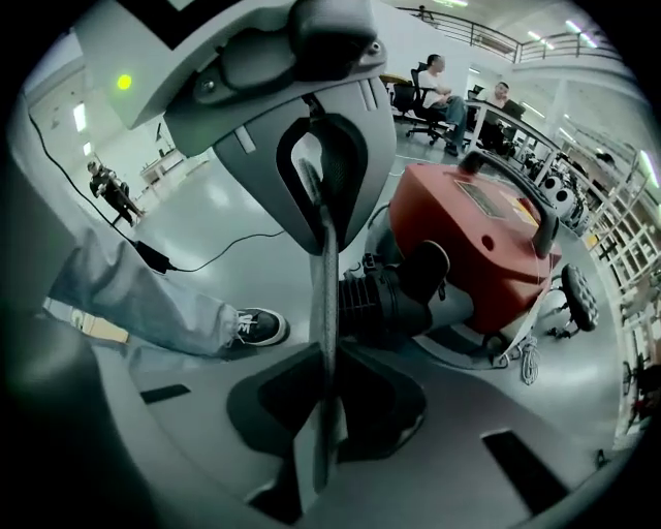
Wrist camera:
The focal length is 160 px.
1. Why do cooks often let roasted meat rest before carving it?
Resting helps the meat hold on to its juices so that less runs out when it is cut.
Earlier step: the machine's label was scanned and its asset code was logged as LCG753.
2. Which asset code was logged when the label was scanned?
LCG753
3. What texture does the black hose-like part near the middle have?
Ribbed
4. Find the depth of the surface at 305,239.
94mm
5. If I'm looking through this camera, how far away is the point at pixel 325,258?
93mm
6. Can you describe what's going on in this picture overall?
A gripper with dark pads is holding a thin, upright strip in a bright indoor workspace, seen through a fisheye lens. A red machine with a black handle and a hose sits nearby, and someone's leg and sneaker are visible on the left. In the background, a couple of people sit near desks and another figure stands farther off.
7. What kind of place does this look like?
A lab or workshop
8. Camera distance of the surface at 384,156?
72mm
